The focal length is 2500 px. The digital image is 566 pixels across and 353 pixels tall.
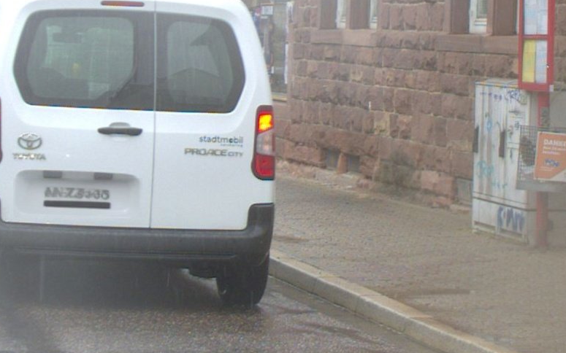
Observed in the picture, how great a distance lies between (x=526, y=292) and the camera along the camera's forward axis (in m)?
14.9

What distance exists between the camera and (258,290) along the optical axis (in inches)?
548

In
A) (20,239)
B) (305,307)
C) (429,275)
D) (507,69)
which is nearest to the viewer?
(20,239)

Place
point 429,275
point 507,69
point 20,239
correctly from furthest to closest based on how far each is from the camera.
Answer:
point 507,69
point 429,275
point 20,239

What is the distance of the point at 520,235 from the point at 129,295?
4.95 metres

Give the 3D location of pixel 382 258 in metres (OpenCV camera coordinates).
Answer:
(0.66, 0.54, 16.72)

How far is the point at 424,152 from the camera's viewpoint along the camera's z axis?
844 inches

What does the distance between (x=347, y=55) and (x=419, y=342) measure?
10.8 metres

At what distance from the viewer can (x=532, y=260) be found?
16.7 meters

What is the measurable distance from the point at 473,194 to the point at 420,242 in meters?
2.30

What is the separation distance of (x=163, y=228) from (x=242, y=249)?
444 mm

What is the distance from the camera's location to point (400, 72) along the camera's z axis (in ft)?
73.3

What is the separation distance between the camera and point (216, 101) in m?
13.7

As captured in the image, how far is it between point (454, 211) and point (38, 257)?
7586 mm

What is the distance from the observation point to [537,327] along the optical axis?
13.2 metres

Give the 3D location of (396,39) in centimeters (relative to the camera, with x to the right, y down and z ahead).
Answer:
(101, -122, 2243)

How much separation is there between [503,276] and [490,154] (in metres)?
4.20

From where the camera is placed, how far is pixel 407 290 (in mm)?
15006

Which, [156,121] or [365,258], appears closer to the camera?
[156,121]

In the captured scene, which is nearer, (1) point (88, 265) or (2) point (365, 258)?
(1) point (88, 265)

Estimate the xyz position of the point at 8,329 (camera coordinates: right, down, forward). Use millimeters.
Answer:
(-1469, 814, 13391)

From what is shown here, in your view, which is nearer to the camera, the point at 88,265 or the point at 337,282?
the point at 88,265

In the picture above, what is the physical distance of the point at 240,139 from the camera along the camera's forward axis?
1366 cm
